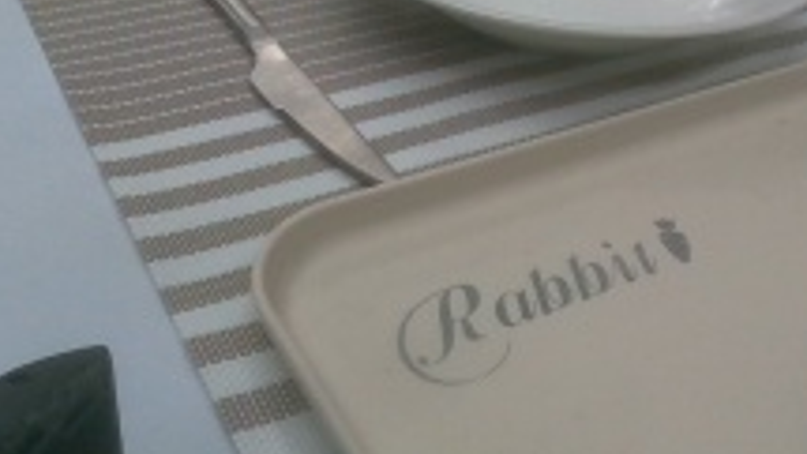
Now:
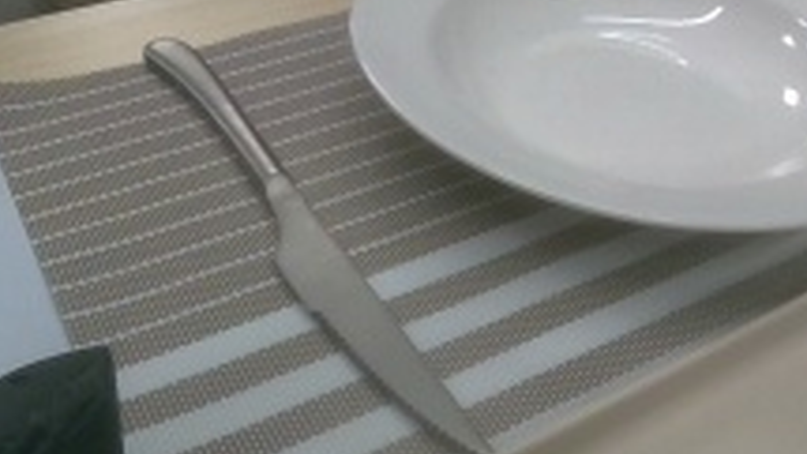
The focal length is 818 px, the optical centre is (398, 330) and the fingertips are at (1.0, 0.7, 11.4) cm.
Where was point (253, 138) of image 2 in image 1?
[241, 7]
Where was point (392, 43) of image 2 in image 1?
out of view
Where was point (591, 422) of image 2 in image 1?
[491, 166]
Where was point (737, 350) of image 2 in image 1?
[619, 134]
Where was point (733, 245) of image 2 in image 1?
[629, 87]
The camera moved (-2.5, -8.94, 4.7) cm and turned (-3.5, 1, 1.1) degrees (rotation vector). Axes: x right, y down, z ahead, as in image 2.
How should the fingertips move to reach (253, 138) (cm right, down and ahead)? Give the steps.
In image 1: (241, 7)
Lens distortion: small
Corrected for the turn = (241, 7) rotated by (3.5, -1, -1.1) degrees = (215, -50)
Shift in y = -50 − 138 = -188 px
Pixels from centre = -50 − 330 = -380 px
Depth = (focal length × move down − pixels from centre × move ahead) ÷ shift = (818 × (-8.94) − (-380) × 4.7) ÷ (-188) = (-7312.92 − (-1786)) ÷ (-188) = -5526.92 ÷ (-188) = 29.4 cm
Right of the camera = (x − centre x) × depth ÷ focal length = (253 − 398) × 29.4 ÷ 818 = -5.2 cm
Down from the camera = (y − centre y) × depth ÷ focal length = (138 − 330) × 29.4 ÷ 818 = -6.9 cm
From the fingertips = (right, down, depth) − fingertips = (-5.2, -6.9, 29.4) − (1.0, 0.7, 11.4) = (-6.2, -7.6, 18.0) cm
Would closing now pinch that exact spot? no
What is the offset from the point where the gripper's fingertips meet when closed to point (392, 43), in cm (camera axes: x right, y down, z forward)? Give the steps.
In image 1: out of view, so can't triangulate
Estimated depth ≈ 28.1 cm
Right of the camera = (x − centre x) × depth ÷ focal length = (392 − 398) × 28.1 ÷ 818 = -0.2 cm
Down from the camera = (y − centre y) × depth ÷ focal length = (43 − 330) × 28.1 ÷ 818 = -9.9 cm
From the fingertips = (right, down, depth) − fingertips = (-0.2, -9.9, 28.1) − (1.0, 0.7, 11.4) = (-1.2, -10.6, 16.7) cm
Would closing now pinch that exact spot? no
